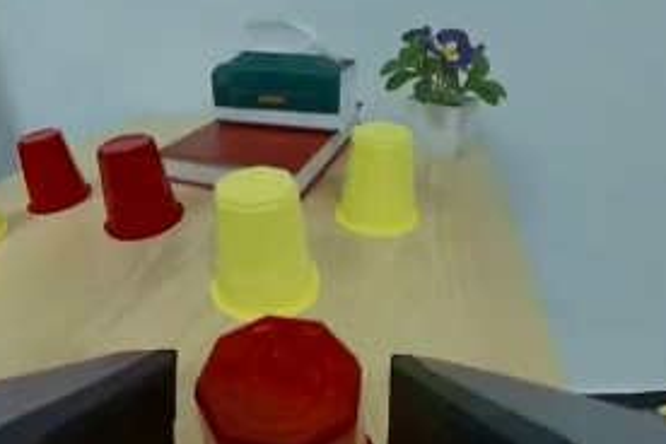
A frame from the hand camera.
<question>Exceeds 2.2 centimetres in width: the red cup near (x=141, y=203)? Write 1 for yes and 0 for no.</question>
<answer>1</answer>
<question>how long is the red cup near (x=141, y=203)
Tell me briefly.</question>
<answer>It's about 8.6 centimetres long.</answer>
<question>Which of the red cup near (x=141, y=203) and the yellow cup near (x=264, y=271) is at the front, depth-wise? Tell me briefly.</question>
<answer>That's the yellow cup.</answer>
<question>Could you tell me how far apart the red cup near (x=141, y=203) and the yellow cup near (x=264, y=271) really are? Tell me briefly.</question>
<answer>My estimate is 13.7 centimetres.</answer>
